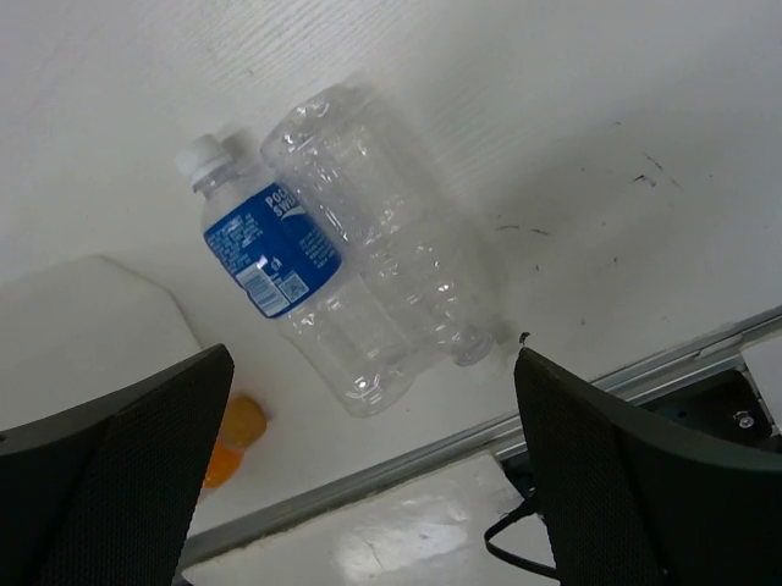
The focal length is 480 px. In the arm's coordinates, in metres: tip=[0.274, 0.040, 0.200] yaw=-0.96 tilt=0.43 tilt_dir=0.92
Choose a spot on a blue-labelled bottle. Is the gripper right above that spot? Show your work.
Blue-labelled bottle: pixel (264, 238)
Spot straight below the gripper: (422, 195)
Gap right in the image ≈ -0.090 m
Gap up in the image ≈ -0.017 m
Image right, in the arm's axes = (cos(yaw), sin(yaw)) = (cos(-0.96), sin(-0.96)) = (0.574, -0.819)
Image up, in the arm's axes = (-sin(yaw), cos(yaw)) = (0.819, 0.574)
Move = gap right × image right + gap up × image up = -0.090 × (0.574, -0.819) + (-0.017) × (0.819, 0.574) = (-0.066, 0.064) m
New position = tip + move = (0.274, 0.040) + (-0.066, 0.064) = (0.208, 0.104) m
Length of the move = √((-0.066)² + 0.064²) = 0.092 m
Lined up (within 0.02 m)? 0.092 ≥ 0.02, so no
